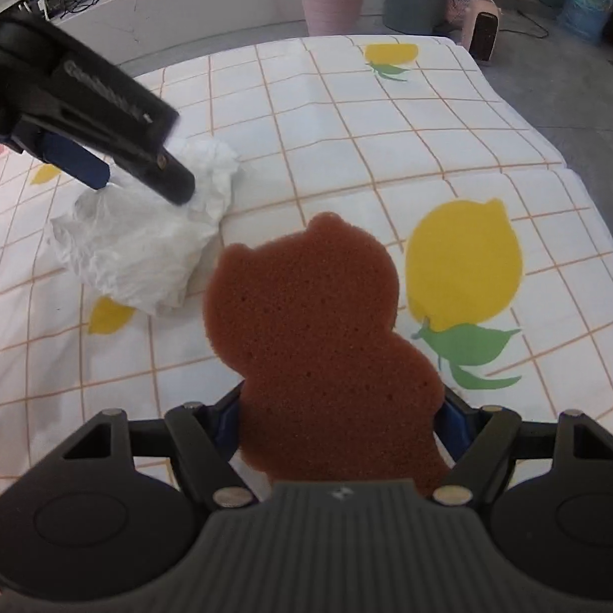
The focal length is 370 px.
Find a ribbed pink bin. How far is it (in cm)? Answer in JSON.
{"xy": [331, 6], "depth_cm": 86.8}
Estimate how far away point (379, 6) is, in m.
1.153
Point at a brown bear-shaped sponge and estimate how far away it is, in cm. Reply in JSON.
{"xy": [310, 333], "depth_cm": 11.2}
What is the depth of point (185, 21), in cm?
101.8
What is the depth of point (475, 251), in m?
0.205
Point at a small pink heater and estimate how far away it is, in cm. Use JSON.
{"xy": [481, 29], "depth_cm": 90.1}
